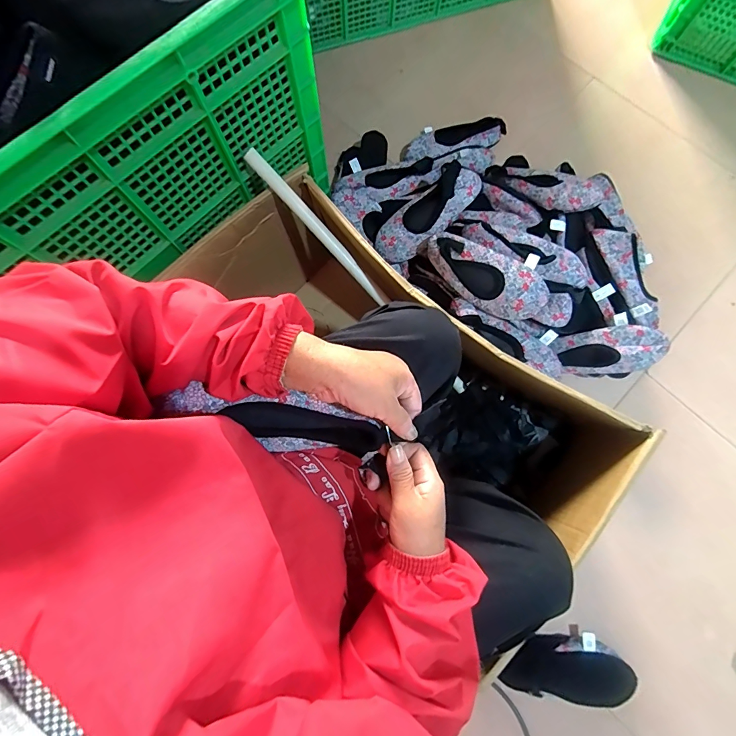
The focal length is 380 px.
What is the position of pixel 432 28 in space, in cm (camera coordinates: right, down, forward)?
(18.3, -95.8, 106.6)

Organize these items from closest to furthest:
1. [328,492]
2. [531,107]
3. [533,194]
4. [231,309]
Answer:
1. [231,309]
2. [328,492]
3. [533,194]
4. [531,107]

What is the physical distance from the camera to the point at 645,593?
0.79 m

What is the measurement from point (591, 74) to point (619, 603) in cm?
134.2

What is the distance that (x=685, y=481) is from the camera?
82.8cm

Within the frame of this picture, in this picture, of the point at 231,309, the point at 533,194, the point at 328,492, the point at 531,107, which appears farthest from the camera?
the point at 531,107

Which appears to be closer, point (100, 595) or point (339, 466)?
point (100, 595)

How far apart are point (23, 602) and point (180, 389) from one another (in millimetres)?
216

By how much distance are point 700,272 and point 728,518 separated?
586mm

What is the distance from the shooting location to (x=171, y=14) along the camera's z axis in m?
0.43

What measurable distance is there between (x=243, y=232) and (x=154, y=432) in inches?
20.94

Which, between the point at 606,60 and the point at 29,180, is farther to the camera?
the point at 606,60

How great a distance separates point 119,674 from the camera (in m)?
0.18

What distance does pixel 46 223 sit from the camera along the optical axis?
483 mm

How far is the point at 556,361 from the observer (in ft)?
2.50

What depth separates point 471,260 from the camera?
746mm

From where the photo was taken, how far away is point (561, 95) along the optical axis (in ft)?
3.33

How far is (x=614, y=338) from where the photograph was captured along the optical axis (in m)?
0.75

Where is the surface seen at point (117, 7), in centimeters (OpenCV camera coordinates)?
(-27.7, -39.8, 41.7)

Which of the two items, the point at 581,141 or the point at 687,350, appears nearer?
the point at 687,350

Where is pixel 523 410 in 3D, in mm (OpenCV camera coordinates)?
(313, 86, 760)

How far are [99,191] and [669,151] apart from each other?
53.06 inches

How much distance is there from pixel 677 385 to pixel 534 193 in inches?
21.67
